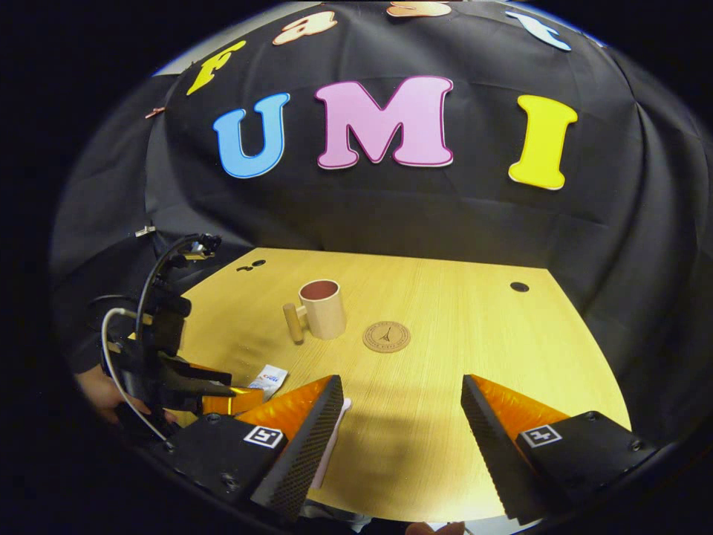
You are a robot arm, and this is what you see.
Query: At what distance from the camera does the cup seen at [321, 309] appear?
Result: 39 cm
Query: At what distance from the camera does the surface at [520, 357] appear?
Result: 29 cm
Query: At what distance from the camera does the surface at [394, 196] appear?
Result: 60 cm
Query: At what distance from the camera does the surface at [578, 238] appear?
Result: 45 cm
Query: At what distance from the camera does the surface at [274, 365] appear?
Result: 35 cm
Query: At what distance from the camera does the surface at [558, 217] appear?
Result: 45 cm
